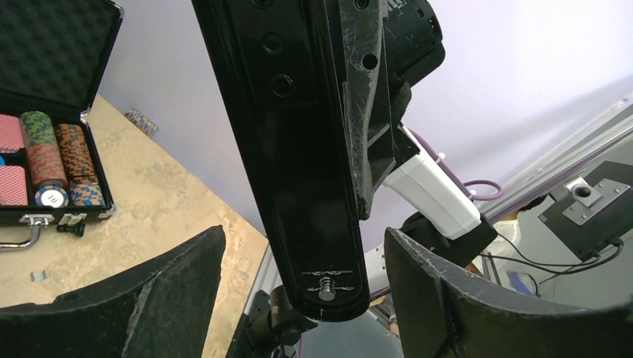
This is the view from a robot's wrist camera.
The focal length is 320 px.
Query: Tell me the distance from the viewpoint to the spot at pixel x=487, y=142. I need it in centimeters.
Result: 73.7 centimetres.
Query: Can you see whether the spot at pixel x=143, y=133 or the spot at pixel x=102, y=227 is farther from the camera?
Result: The spot at pixel x=143, y=133.
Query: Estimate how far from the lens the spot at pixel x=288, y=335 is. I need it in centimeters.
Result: 53.4 centimetres.
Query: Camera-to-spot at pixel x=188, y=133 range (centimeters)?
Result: 76.1 centimetres.
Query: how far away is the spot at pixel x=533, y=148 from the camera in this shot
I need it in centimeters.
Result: 74.0 centimetres.
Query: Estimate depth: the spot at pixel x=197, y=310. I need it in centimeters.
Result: 11.3 centimetres.
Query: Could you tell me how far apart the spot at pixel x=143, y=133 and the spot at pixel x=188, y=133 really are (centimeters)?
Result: 9.5 centimetres.
